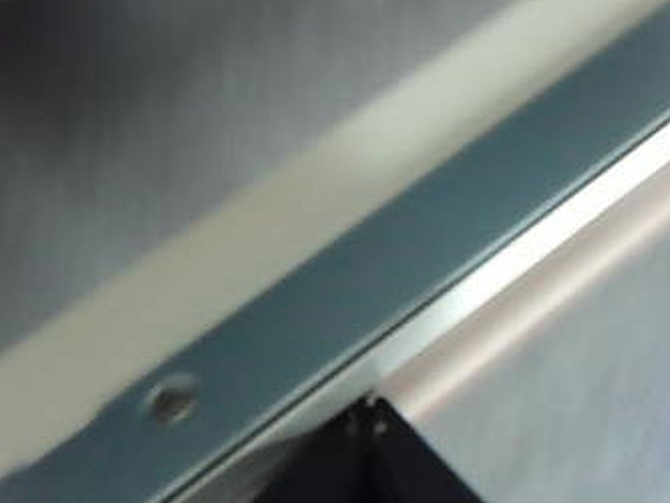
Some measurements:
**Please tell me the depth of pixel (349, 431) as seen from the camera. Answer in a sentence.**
From where the picture was taken, pixel (349, 431) is about 11.7 cm away.

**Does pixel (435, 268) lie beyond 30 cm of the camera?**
no

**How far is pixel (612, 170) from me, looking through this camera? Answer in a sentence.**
The depth of pixel (612, 170) is 14.2 cm.

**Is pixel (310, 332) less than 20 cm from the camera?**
yes

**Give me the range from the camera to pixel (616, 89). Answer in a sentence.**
The range from the camera to pixel (616, 89) is 14.9 cm.

